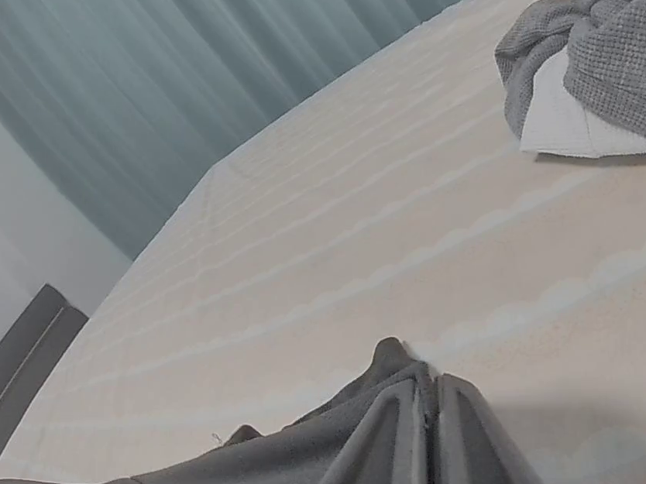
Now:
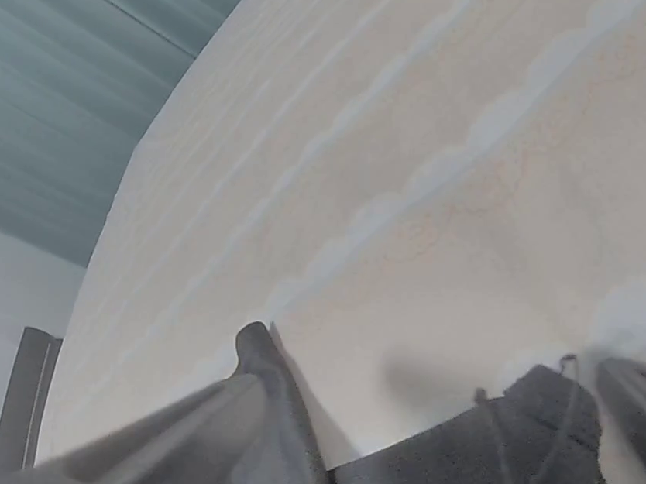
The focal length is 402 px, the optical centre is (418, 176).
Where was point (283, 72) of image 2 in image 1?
[418, 205]
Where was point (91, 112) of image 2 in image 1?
[183, 117]
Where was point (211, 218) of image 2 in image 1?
[309, 337]
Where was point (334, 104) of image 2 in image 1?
[489, 294]
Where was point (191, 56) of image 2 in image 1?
[293, 99]
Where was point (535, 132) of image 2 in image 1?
out of view
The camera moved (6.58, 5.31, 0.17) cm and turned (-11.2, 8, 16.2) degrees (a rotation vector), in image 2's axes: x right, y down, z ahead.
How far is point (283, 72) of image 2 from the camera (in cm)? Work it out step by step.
Same point in image 1: (418, 205)
Lens distortion: too large to triangulate
Depth ≈ 32.0 cm
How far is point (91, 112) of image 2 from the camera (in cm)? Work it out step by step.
Same point in image 1: (183, 117)
Lens distortion: too large to triangulate
Depth ≈ 143.5 cm
